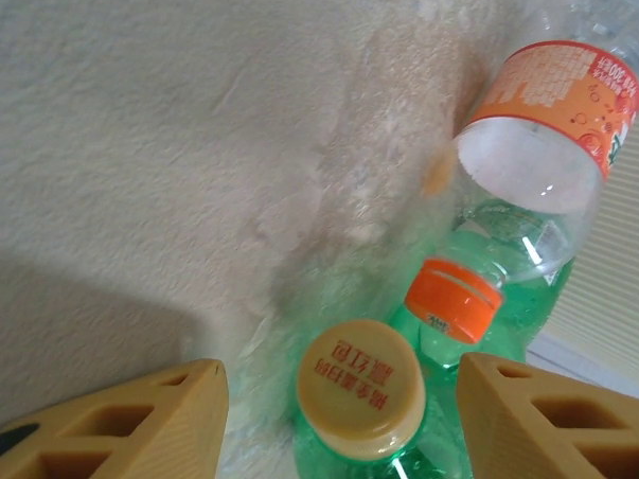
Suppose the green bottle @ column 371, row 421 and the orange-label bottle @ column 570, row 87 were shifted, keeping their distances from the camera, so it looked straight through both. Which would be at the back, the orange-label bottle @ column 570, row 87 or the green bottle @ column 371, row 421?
the orange-label bottle
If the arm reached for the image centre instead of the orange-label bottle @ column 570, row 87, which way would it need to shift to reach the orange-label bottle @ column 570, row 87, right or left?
right
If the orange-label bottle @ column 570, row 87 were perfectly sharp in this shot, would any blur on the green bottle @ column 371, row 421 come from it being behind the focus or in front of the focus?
in front of the focus
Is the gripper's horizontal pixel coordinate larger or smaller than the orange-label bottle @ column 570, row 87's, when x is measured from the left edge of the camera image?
smaller
